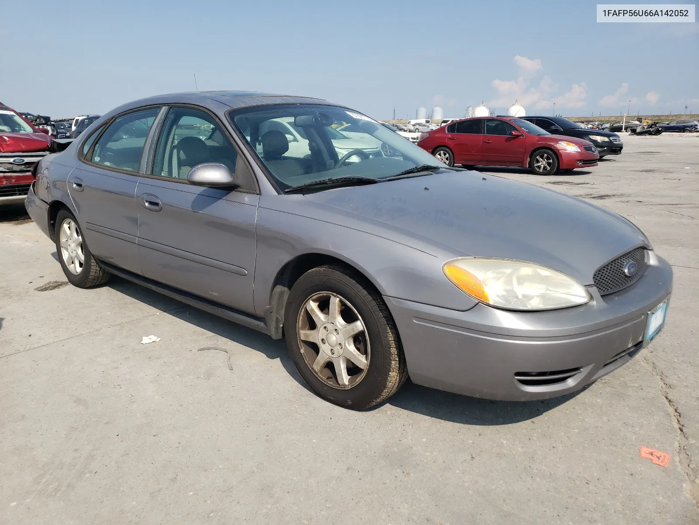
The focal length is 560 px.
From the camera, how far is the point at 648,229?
270 inches

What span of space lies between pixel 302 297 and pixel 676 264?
4095 mm

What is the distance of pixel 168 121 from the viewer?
3799mm

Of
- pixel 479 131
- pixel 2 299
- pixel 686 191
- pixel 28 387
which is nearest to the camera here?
pixel 28 387

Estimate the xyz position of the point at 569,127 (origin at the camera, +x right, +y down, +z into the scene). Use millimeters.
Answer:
(6539, -3986, 16641)

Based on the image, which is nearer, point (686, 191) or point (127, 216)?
point (127, 216)

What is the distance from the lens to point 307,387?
311 centimetres

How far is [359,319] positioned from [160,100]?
2.38 m

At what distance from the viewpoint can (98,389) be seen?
124 inches

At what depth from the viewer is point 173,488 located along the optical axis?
231 cm

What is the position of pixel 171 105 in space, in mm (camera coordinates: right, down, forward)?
(-1219, -1073, 3842)

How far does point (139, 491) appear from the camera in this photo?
2303mm

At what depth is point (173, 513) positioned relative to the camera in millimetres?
2174

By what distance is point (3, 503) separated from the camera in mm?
2250

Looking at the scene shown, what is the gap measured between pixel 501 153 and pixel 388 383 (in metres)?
12.5

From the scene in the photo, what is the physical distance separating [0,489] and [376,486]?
5.13 feet

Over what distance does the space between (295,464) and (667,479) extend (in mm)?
1539

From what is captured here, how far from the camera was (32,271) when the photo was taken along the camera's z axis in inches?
217

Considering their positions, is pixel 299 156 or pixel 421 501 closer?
pixel 421 501

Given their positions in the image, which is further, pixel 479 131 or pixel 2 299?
pixel 479 131

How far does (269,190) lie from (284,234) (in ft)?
1.03

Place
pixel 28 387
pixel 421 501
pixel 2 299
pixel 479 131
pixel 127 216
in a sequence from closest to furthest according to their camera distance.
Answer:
pixel 421 501
pixel 28 387
pixel 127 216
pixel 2 299
pixel 479 131

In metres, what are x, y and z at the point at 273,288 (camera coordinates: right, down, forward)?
(-0.41, 0.14, 3.05)
